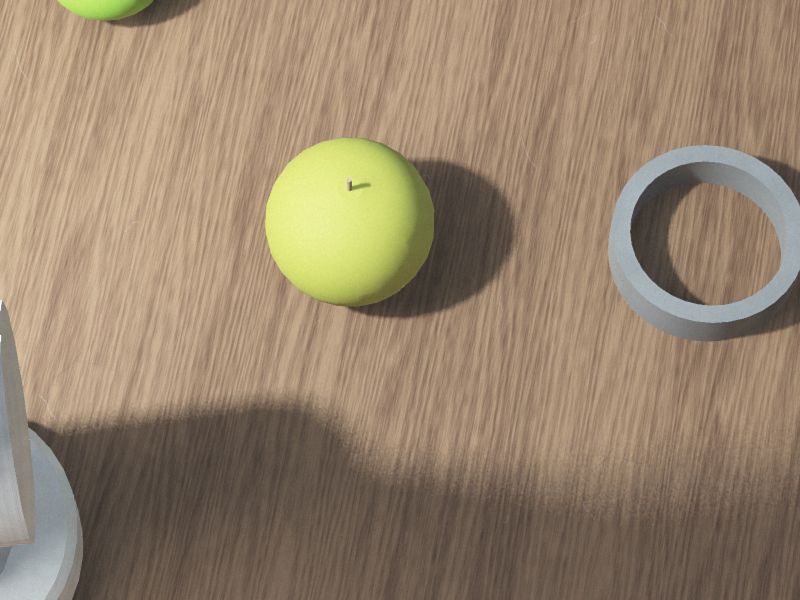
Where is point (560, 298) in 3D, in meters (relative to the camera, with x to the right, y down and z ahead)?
(0.078, -0.001, 1.334)

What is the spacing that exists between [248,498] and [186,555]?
0.131 ft

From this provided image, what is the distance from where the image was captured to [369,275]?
4.195ft

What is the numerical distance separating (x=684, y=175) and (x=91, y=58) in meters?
0.30

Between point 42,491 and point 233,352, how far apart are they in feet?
0.40

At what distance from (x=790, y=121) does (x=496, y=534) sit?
0.26m

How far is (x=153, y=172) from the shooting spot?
53.46 inches

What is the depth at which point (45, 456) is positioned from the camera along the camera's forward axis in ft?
4.14

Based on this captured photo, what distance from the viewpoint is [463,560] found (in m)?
1.28

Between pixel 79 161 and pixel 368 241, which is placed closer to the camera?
pixel 368 241

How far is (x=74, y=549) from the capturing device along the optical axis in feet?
4.10

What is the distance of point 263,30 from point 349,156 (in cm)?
13.4

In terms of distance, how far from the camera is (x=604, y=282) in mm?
1337

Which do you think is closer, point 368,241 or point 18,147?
point 368,241

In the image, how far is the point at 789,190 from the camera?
4.366 ft

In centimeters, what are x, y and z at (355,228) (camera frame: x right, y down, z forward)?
(-2.1, -3.3, 126.9)

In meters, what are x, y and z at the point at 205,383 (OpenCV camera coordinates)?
(-0.093, 0.040, 1.315)

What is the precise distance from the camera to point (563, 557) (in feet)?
4.21

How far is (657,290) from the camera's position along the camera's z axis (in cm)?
131.0

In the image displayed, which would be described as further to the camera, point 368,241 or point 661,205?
point 661,205

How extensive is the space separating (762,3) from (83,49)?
0.34 meters
